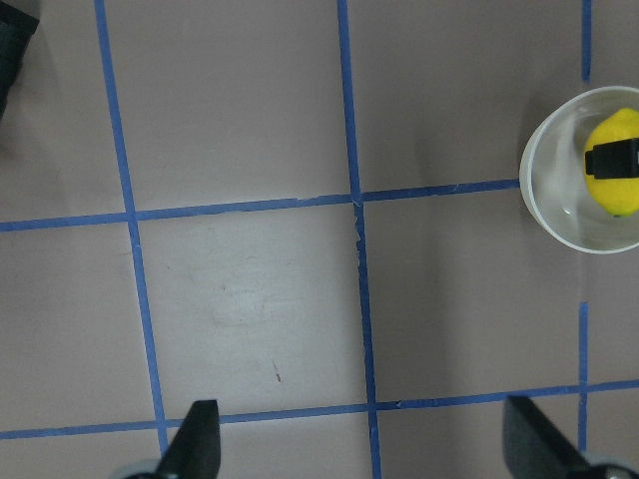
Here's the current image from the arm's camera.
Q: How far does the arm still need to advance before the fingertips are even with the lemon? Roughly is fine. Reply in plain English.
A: Estimated 10 in.
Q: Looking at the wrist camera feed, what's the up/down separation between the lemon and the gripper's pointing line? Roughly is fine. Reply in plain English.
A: That's 3 in up, gripper frame.
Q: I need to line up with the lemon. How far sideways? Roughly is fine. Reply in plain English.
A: About 10 in to the right, I think.
